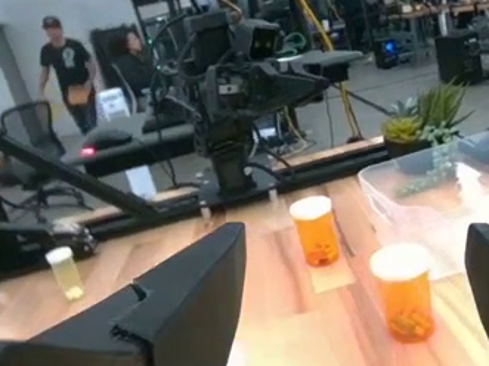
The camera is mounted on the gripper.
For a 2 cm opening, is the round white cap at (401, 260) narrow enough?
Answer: no
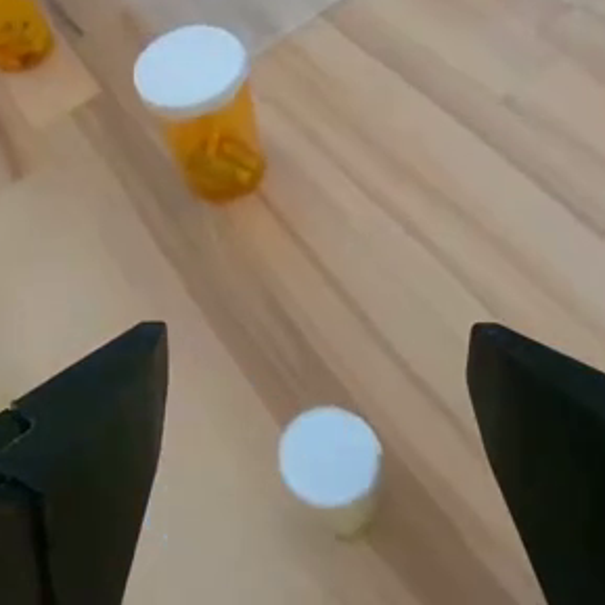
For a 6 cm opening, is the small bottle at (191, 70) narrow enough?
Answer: yes
